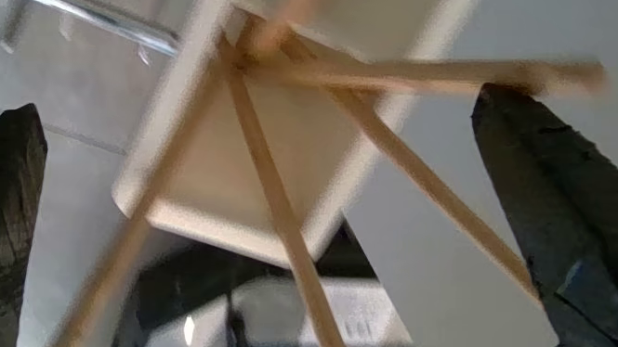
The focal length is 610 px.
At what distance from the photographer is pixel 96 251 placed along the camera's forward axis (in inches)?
33.63

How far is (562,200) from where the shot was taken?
0.330ft

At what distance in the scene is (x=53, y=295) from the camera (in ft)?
2.860

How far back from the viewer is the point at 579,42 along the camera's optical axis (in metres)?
0.275

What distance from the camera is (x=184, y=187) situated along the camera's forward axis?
21.6 cm

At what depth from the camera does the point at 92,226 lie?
81.8cm

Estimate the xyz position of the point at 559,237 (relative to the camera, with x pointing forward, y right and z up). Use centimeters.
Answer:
(10.2, 3.8, -1.0)

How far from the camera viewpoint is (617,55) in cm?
26.0

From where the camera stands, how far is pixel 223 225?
0.711 feet

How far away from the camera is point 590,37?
0.271m
